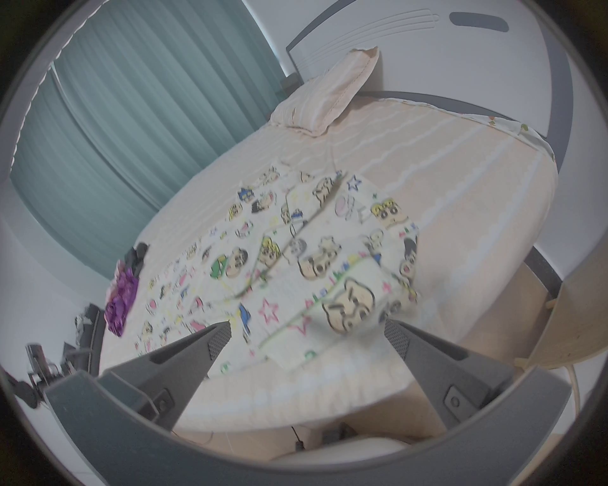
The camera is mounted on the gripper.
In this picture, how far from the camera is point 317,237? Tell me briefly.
The camera is 9.1 in from point 317,237.
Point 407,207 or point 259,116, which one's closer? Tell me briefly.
Point 407,207, it seems.
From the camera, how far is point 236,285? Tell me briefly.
Somewhere near 9.3 in.
